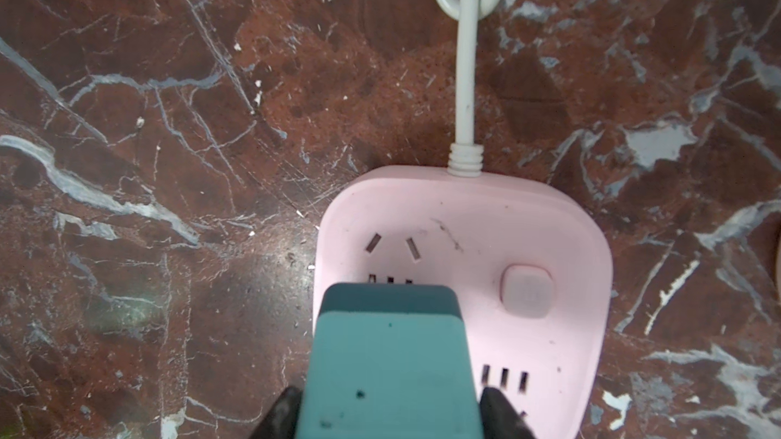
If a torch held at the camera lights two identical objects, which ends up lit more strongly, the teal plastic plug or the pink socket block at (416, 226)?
the teal plastic plug
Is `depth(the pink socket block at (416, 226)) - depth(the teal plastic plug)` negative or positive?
positive
